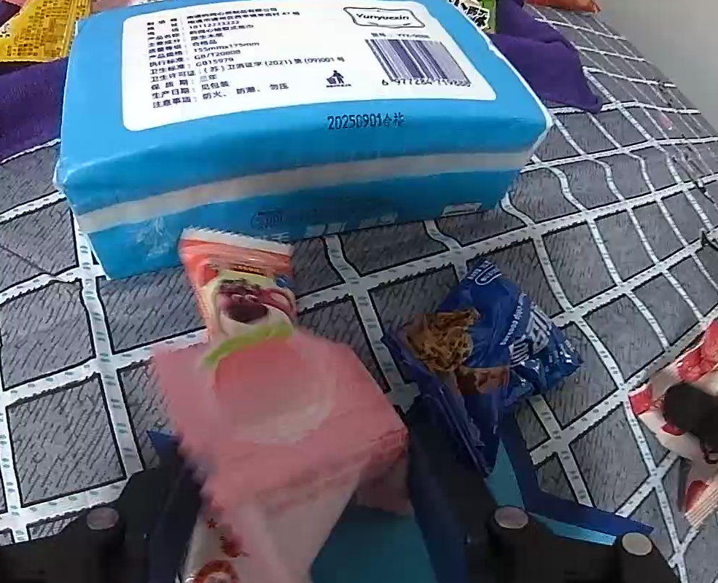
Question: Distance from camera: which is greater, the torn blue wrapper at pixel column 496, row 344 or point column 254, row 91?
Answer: torn blue wrapper at pixel column 496, row 344

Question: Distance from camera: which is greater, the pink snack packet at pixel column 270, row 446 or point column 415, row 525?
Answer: point column 415, row 525

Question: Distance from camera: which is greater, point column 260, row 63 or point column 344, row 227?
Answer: point column 344, row 227

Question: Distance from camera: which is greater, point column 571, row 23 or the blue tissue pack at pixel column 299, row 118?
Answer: point column 571, row 23

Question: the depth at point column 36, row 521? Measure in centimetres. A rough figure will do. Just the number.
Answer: 9

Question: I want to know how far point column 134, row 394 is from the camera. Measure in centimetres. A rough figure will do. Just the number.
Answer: 12

